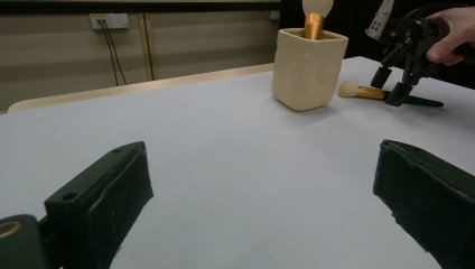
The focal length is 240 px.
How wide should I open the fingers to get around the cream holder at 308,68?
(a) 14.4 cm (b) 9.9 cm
(b) 9.9 cm

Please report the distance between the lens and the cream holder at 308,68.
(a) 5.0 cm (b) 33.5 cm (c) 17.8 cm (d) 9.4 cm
(b) 33.5 cm

